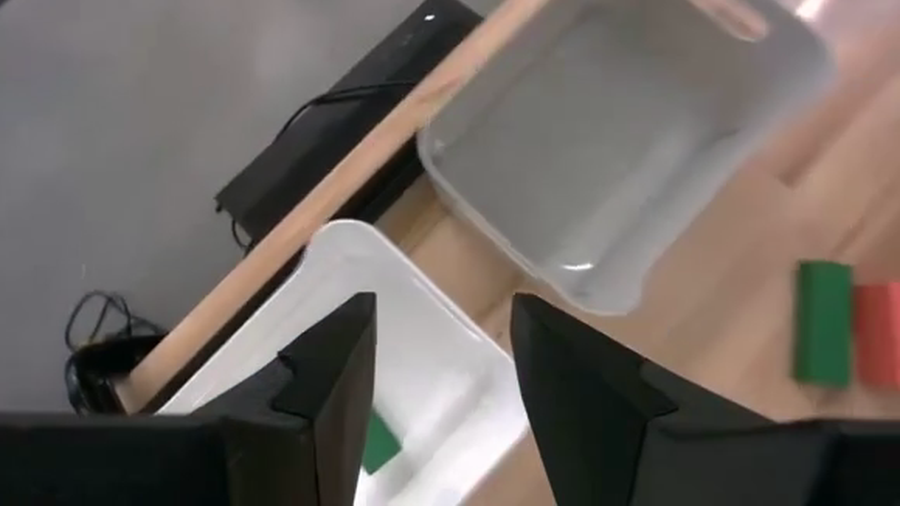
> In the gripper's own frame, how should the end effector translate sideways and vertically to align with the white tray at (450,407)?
16 millimetres right, 151 millimetres down
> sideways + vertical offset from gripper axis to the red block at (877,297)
267 millimetres right, 82 millimetres down
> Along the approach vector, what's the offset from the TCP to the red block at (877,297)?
~167 millimetres
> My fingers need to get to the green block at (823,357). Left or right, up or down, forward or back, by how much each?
236 millimetres right, 116 millimetres down, 155 millimetres forward
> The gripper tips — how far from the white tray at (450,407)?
~217 millimetres
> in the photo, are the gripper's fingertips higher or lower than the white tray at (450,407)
higher
